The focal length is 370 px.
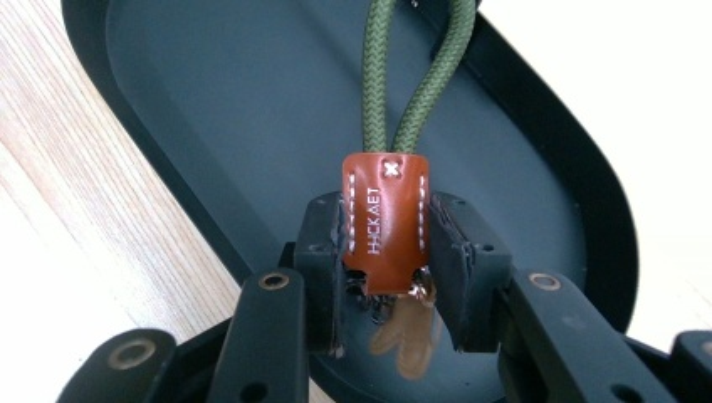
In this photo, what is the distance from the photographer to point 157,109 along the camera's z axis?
7.04 inches

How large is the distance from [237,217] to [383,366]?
0.095m

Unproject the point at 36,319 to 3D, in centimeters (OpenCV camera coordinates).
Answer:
(-14.0, 5.2, 15.9)

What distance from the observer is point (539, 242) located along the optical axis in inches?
6.91

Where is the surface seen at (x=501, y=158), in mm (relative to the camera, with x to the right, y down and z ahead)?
(73, -21, 182)

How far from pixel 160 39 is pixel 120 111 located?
43 millimetres

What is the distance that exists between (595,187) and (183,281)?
190 mm

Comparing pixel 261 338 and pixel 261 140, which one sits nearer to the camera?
pixel 261 338

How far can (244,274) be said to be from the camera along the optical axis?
0.166m

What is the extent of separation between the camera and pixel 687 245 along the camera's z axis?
181 mm

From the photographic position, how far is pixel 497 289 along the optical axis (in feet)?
0.231

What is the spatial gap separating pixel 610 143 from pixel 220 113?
200 mm

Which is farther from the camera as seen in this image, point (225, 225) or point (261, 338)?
point (225, 225)

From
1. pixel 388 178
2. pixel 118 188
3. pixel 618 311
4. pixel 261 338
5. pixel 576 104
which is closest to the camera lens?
pixel 261 338

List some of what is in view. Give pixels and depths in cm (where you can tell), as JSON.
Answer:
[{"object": "black oval tray", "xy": [209, 109], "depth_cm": 18.0}, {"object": "blurred key", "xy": [412, 329]}, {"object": "brown leather key tag", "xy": [383, 224], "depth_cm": 8.6}]

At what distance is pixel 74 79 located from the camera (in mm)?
179

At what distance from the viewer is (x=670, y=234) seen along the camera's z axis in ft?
0.596

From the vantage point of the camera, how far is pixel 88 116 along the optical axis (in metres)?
0.176
